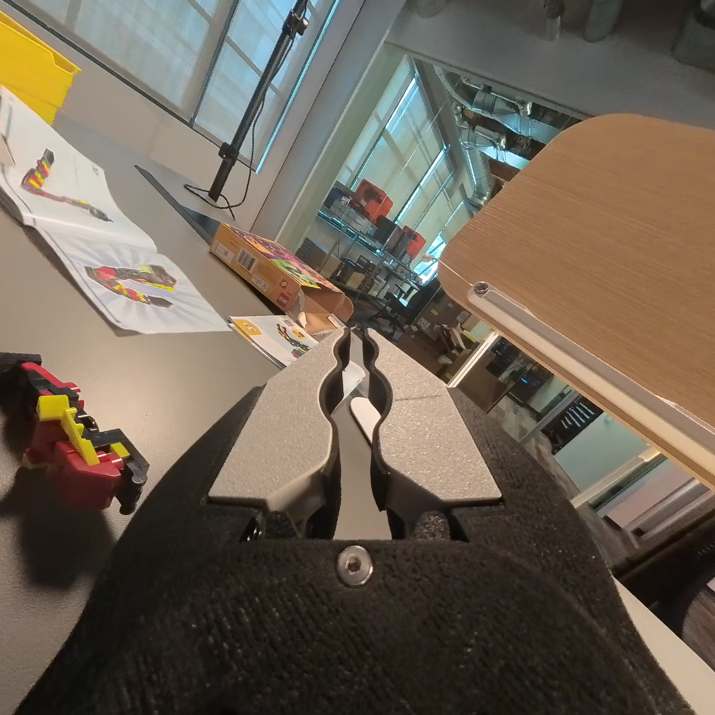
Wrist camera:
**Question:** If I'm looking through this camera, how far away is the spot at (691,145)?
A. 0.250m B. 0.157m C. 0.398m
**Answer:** A.

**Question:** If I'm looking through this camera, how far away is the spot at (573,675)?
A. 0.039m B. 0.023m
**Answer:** A.

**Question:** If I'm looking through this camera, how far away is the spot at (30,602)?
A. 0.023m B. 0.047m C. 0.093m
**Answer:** C.

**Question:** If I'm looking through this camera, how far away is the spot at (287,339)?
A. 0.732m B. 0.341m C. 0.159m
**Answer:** B.

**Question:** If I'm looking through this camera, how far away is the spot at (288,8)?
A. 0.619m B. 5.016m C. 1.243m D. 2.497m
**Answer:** D.

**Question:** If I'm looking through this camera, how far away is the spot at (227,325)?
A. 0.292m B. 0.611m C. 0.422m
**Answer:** A.

